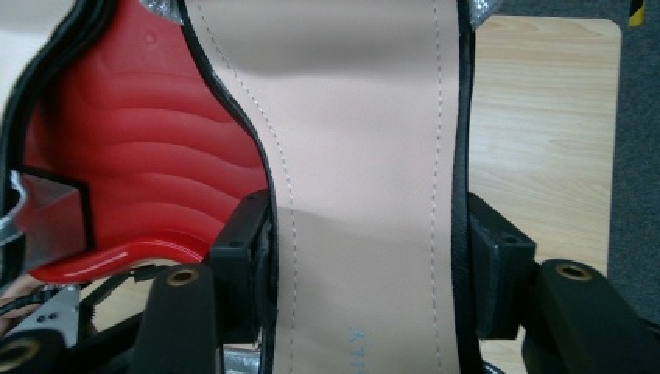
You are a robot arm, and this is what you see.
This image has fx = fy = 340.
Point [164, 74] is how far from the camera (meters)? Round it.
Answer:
0.17 m
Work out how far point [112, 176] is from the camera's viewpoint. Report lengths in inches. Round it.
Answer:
8 in
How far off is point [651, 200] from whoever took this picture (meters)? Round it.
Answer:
1.00 m
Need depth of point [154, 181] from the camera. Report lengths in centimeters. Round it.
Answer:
19 cm
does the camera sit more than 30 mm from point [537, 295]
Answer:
yes
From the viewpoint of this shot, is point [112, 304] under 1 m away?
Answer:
yes
